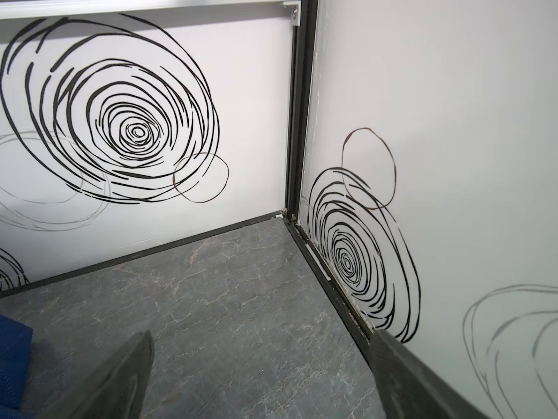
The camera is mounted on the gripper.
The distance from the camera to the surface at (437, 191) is 27.2 cm.
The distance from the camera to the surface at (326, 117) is 43.1 cm.
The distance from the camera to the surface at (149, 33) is 33.9 cm.
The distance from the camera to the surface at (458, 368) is 30.1 cm.
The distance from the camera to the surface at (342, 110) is 38.8 cm.
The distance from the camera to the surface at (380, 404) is 33.2 cm.
